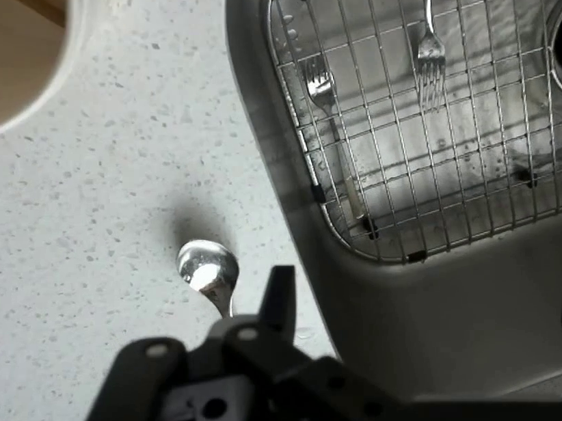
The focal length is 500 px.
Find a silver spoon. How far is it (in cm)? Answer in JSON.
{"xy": [208, 261], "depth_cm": 28.5}
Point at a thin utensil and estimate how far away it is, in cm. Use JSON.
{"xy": [314, 66], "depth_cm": 47.2}
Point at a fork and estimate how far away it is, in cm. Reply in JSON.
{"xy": [429, 50], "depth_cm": 47.3}
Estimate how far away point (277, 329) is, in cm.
12.3
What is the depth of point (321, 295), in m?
0.367
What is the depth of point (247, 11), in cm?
42.2
